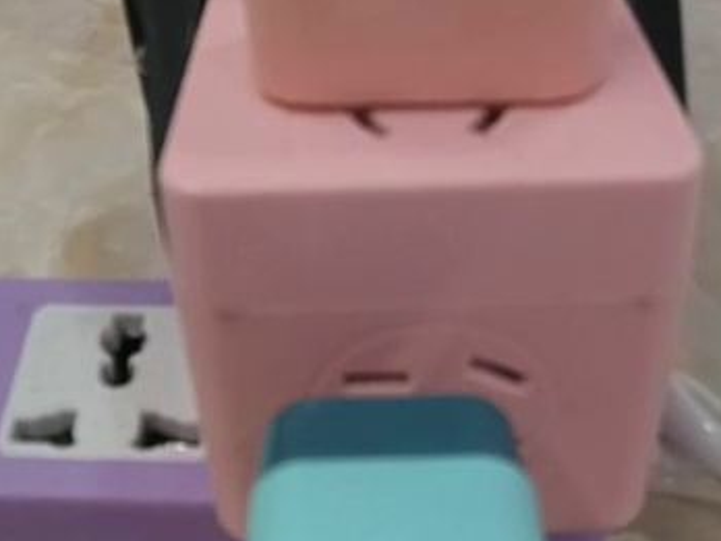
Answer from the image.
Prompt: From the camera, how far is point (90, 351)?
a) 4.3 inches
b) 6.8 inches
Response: b

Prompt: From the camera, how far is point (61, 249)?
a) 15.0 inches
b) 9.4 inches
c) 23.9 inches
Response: b

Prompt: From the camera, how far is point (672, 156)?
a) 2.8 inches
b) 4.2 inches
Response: b

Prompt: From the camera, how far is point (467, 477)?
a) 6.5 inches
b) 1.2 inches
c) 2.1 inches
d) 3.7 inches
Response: d

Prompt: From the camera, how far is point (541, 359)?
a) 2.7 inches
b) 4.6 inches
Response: b

